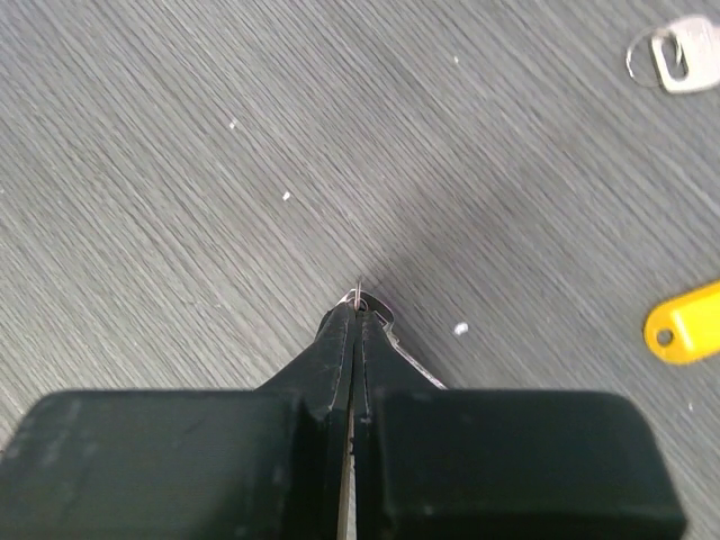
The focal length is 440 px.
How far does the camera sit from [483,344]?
156 mm

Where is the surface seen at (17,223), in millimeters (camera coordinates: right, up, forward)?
(-140, 19, 178)

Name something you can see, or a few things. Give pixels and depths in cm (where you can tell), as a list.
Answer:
- silver key (381, 307)
- yellow plastic key tag (683, 324): 14.5 cm

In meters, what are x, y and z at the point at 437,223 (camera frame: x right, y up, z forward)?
(0.027, 0.017, 0.158)

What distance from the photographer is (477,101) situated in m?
0.155

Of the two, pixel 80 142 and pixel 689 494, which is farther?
pixel 80 142

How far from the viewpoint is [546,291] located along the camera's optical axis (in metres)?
0.154

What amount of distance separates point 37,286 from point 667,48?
0.821ft

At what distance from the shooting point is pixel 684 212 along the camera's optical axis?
0.148 meters

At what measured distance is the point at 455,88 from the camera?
156 mm

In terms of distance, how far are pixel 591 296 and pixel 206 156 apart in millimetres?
149

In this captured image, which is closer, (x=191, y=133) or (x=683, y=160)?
(x=683, y=160)

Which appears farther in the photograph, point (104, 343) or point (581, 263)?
point (104, 343)

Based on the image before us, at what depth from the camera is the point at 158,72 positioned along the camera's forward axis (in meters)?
0.169

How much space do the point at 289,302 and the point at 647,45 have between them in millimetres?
153

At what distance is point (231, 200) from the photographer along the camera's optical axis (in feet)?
0.547

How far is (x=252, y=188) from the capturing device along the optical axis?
0.166 meters

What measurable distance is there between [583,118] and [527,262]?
5.3cm
